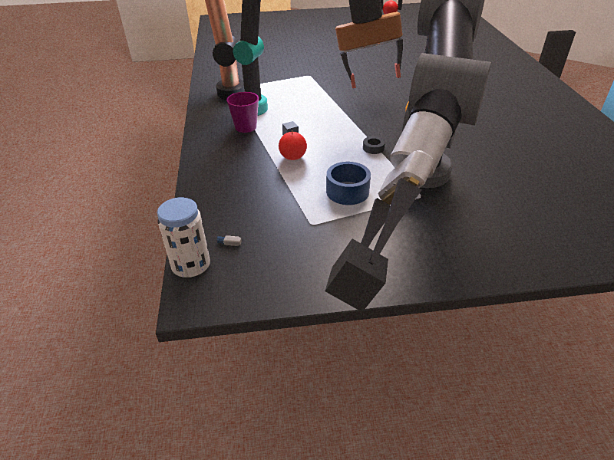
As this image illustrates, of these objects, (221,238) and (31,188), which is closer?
(221,238)

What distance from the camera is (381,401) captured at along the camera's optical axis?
153.4cm

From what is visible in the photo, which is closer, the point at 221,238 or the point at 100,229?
the point at 221,238

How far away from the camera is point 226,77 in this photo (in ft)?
4.461

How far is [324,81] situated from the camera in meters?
1.482

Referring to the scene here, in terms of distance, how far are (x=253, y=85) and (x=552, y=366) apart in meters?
1.347

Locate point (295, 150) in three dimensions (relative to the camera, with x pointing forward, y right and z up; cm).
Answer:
(110.4, -2.6, 18.5)

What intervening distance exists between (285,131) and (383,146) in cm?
24.9

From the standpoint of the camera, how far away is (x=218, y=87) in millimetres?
1380

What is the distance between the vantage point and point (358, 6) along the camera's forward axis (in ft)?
3.415

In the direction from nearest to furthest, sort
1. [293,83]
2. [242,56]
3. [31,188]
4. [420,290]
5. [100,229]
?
[420,290], [242,56], [293,83], [100,229], [31,188]

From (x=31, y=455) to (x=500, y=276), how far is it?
143.0 cm

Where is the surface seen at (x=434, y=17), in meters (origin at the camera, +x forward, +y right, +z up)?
(0.827, 0.221, 0.371)

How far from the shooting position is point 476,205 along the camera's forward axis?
1.006 metres

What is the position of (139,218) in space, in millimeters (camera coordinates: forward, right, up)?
(2255, -797, 57)

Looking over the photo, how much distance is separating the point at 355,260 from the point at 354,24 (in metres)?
0.684

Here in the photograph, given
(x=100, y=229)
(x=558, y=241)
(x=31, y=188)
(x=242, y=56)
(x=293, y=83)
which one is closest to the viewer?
(x=558, y=241)

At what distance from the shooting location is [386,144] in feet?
3.923

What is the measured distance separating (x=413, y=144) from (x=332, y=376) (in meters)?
1.124

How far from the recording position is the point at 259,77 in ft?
4.168

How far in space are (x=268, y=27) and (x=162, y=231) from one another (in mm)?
1345

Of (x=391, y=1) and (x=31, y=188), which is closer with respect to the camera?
(x=391, y=1)

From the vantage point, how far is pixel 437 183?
3.412 feet
